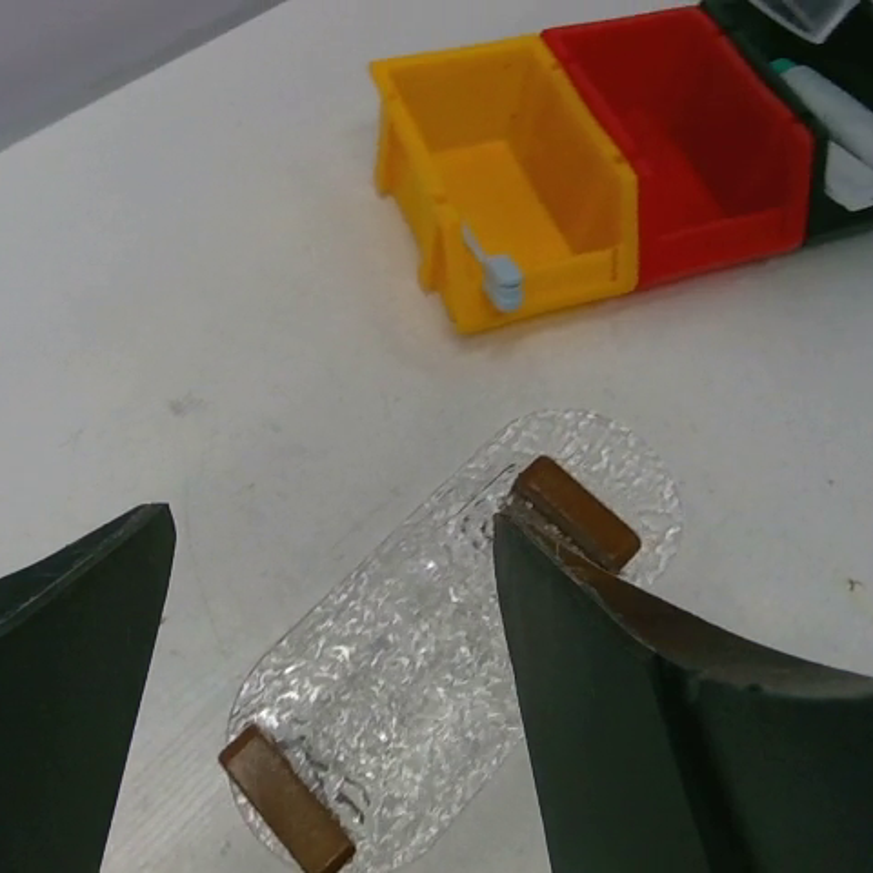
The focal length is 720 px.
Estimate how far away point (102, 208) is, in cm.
48.9
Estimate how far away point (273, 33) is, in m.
0.578
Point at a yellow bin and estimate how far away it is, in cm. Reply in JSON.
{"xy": [513, 190], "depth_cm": 50.8}
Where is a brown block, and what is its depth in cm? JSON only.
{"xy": [299, 819], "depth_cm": 25.5}
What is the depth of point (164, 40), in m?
0.582
